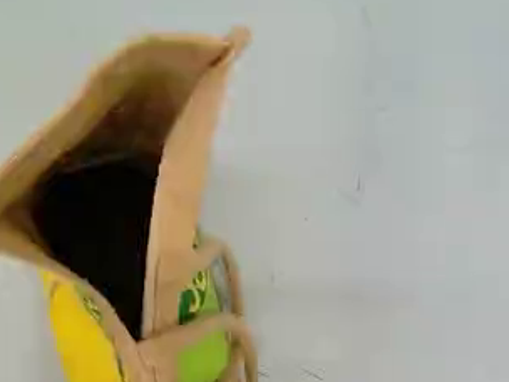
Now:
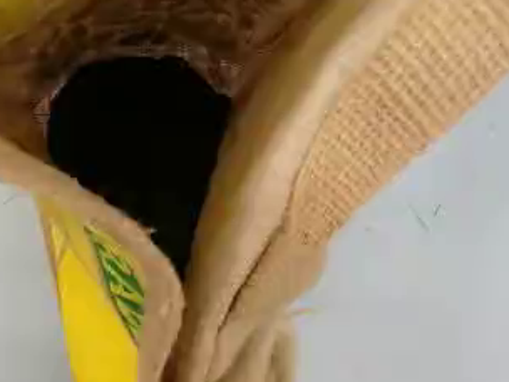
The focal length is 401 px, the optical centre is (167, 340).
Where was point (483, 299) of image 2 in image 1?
[423, 250]
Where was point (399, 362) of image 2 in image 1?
[368, 320]
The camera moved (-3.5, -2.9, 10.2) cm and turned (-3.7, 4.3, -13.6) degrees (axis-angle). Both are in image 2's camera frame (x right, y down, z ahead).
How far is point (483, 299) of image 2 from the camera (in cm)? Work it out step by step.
Match in image 1: (423, 250)
Lens distortion: small
Without the rotation = (423, 250) rotated by (3.7, -4.3, 13.6) degrees = (402, 285)
Parallax in x = 402 − 483 = -81 px
Pixels from centre = 402 − 167 = 235 px
Depth = (focal length × move right − pixels from centre × move ahead) / parallax = (401 × (-3.5) − 235 × 10.2) / (-81) = (-1403.5 − 2397) / (-81) = -3800.5 / (-81) = 46.9 cm
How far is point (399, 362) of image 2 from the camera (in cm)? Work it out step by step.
Match in image 1: (368, 320)
Lens distortion: small
Without the rotation = (368, 320) rotated by (3.7, -4.3, 13.6) degrees = (334, 338)
Parallax in x = 334 − 399 = -65 px
Pixels from centre = 334 − 167 = 167 px
Depth = (focal length × move right − pixels from centre × move ahead) / parallax = (401 × (-3.5) − 167 × 10.2) / (-65) = (-1403.5 − 1703.4) / (-65) = -3106.9 / (-65) = 47.8 cm
